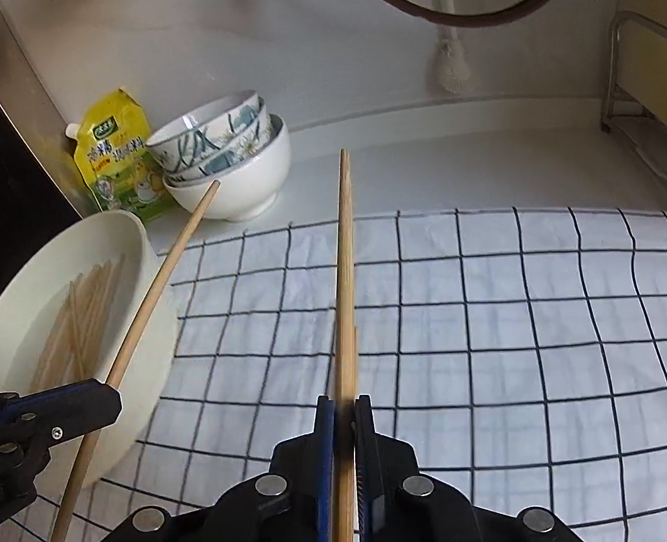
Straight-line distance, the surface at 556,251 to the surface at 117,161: 49.8 cm.
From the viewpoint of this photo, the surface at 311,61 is 37.9 cm away.
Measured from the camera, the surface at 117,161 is 43.4 cm away.
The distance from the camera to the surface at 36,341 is 34.2 cm.
